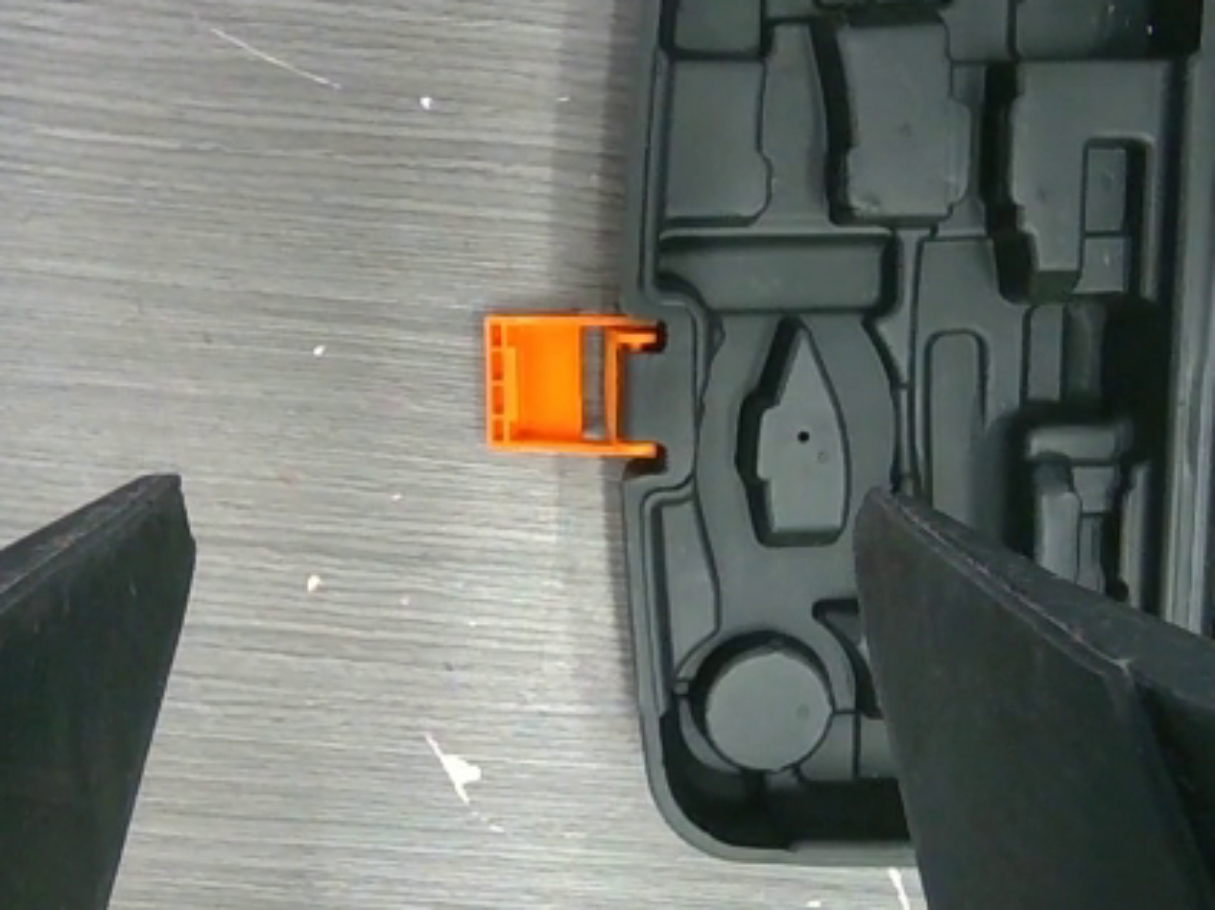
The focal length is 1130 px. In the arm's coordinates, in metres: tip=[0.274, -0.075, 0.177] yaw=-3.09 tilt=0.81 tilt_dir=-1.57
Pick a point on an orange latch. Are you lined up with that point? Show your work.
Orange latch: pixel (539, 393)
Spot straight below the gripper: (498, 395)
Gap right in the image ~ 0.011 m
Gap up in the image ~ 0.000 m
Image right, in the arm's axes = (cos(yaw), sin(yaw)) = (cos(-3.09), sin(-3.09)) = (-0.999, -0.052)
Image up, in the arm's axes = (-sin(yaw), cos(yaw)) = (0.052, -0.999)
Move = gap right * image right + gap up * image up = 0.011 * (-0.999, -0.052) + 0.000 * (0.052, -0.999) = (-0.011, -0.001) m
New position = tip + move = (0.274, -0.075) + (-0.011, -0.001) = (0.263, -0.076) m
Distance to move = sqrt((-0.011)**2 + (-0.001)**2) = 0.011 m
Lined up (within 0.02 m)? 0.011 < 0.02, so yes
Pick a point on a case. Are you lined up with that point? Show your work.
Case: pixel (1043, 214)
Spot straight below the gripper: (498, 395)
Gap right in the image ~ 0.137 m
Gap up in the image ~ 0.048 m
Image right, in the arm's axes = (cos(yaw), sin(yaw)) = (cos(-3.09), sin(-3.09)) = (-0.999, -0.052)
Image up, in the arm's axes = (-sin(yaw), cos(yaw)) = (0.052, -0.999)
Move = gap right * image right + gap up * image up = 0.137 * (-0.999, -0.052) + 0.048 * (0.052, -0.999) = (-0.134, -0.055) m
New position = tip + move = (0.274, -0.075) + (-0.134, -0.055) = (0.140, -0.130) m
Distance to move = sqrt((-0.134)**2 + (-0.055)**2) = 0.145 m
Lined up (within 0.02 m)? 0.145 >= 0.02, so no
